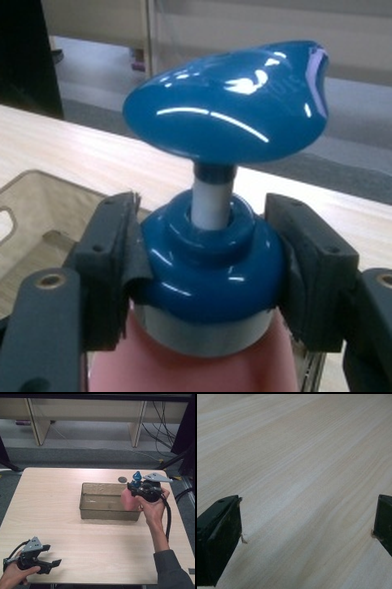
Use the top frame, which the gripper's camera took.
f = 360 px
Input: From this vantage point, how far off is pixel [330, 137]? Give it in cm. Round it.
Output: 174 cm
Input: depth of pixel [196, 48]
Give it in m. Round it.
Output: 1.57 m
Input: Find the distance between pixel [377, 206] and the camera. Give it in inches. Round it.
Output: 15 in
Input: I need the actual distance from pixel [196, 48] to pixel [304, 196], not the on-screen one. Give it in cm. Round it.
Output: 135 cm
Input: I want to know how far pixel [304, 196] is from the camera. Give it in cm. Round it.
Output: 40 cm
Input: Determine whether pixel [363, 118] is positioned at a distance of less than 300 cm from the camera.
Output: yes
